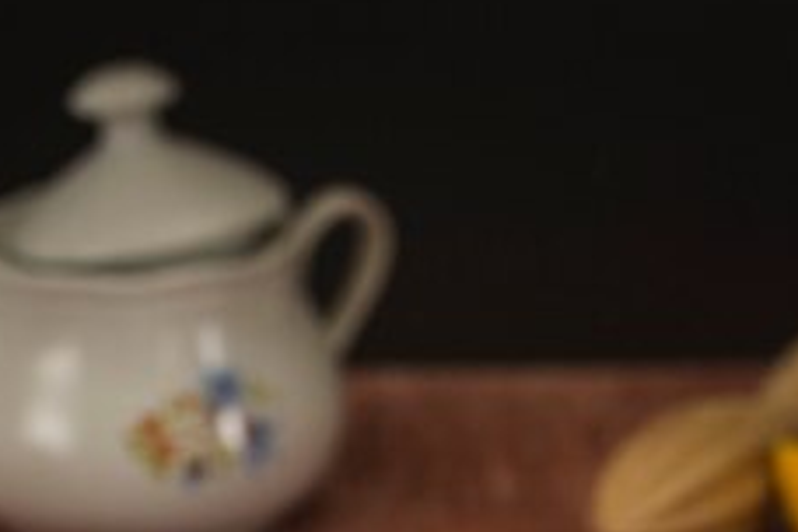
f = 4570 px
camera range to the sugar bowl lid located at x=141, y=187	135.8 cm
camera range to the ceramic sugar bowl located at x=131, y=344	135.4 cm
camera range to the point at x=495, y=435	153.0 cm
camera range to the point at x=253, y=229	136.2 cm
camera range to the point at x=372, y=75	159.7 cm
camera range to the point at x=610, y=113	159.8 cm
